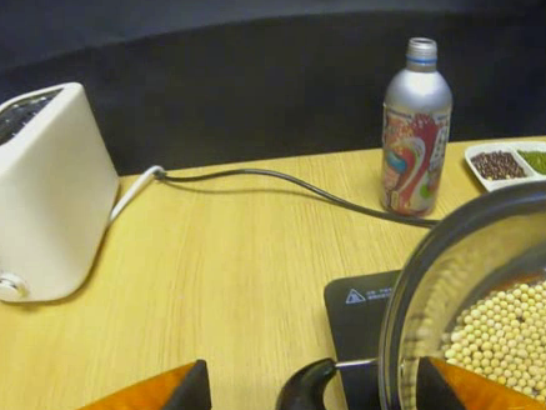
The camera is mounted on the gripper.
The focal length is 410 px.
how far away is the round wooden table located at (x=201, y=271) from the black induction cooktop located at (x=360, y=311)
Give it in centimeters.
14.2
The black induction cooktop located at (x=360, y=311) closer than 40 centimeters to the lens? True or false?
true
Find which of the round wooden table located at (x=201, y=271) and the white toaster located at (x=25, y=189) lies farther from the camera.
round wooden table
